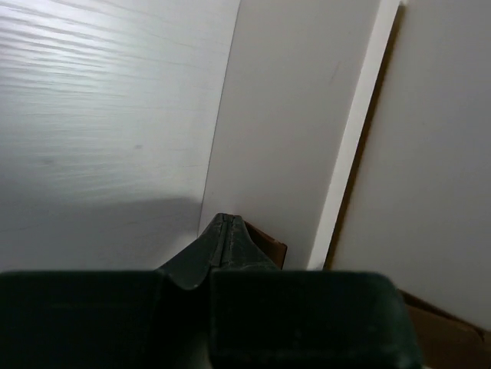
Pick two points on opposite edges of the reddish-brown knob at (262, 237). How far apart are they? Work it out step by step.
Actual size ≈ 2.6 cm
Edge pixels: (246, 221), (284, 258)
Apparent size = sqrt((284 - 246)^2 + (258 - 221)^2) = 53 px
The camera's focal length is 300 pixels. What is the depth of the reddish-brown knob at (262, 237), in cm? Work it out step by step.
Distance = focal length * actual size / apparent size = 300 * 2.6 / 53 = 14.7 cm
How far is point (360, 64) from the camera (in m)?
0.11
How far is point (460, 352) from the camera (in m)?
0.11
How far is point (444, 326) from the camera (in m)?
0.11
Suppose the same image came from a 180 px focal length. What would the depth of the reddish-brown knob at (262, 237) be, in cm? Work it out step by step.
Distance = focal length * actual size / apparent size = 180 * 2.6 / 53 = 8.8 cm
